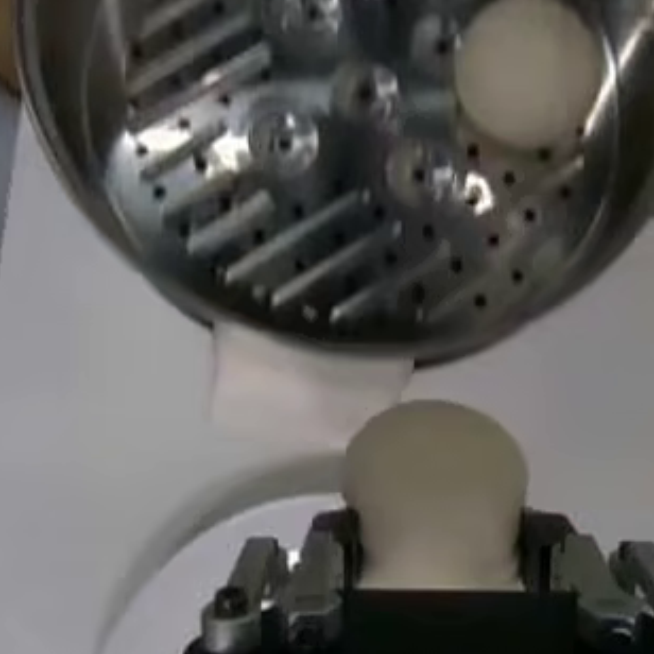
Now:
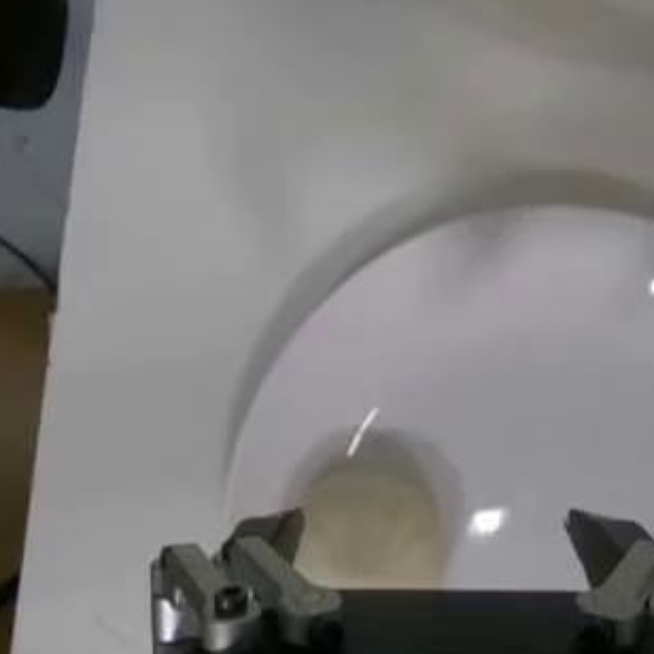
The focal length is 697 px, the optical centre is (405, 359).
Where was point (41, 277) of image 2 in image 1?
out of view
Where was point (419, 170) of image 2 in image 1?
[228, 461]
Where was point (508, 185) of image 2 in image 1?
[293, 468]
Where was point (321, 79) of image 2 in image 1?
[154, 399]
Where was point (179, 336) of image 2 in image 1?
[49, 597]
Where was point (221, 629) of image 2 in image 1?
on the gripper
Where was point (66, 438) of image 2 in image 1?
out of view
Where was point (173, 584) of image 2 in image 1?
on the gripper
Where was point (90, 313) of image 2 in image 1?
out of view
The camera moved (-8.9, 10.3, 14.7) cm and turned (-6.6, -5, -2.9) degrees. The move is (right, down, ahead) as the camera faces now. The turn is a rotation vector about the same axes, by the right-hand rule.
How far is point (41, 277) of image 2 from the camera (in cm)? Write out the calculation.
Match in image 1: out of view, so can't triangulate
Depth ≈ 88.2 cm
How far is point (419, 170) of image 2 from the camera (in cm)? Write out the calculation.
Match in image 1: (228, 461)
Lens distortion: small
With the camera's turn undone = (228, 461) rotated by (6.6, 5, 2.9) degrees = (290, 372)
Disparity in y = 372 - 170 = 202 px
Pixels from centre = 372 - 359 = 13 px
Depth = (focal length · move down - pixels from centre · move ahead) / disparity = (697 · 10.3 - 13 · 14.7) / 202 = (7179.1 - 191.1) / 202 = 6988 / 202 = 34.6 cm
